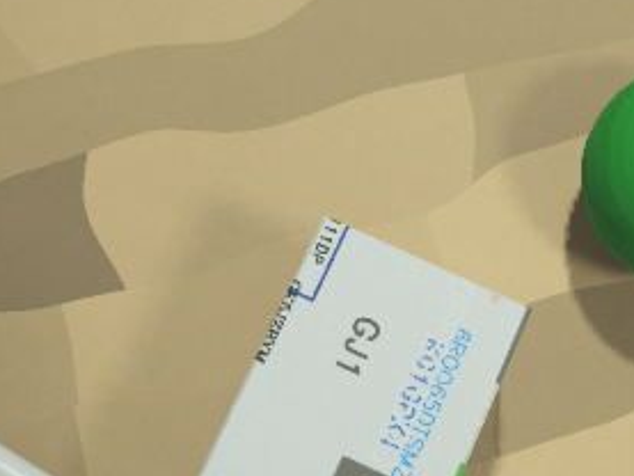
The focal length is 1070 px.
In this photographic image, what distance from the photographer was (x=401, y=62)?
0.300m

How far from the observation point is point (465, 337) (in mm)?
226

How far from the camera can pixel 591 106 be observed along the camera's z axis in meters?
0.295

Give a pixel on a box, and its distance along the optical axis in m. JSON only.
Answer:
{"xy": [346, 438], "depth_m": 0.224}

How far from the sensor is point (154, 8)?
307 mm

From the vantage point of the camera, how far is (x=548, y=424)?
27.9 centimetres

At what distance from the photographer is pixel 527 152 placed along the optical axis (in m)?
0.293

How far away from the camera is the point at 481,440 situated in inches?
10.98

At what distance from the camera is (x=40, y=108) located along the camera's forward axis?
0.303 metres
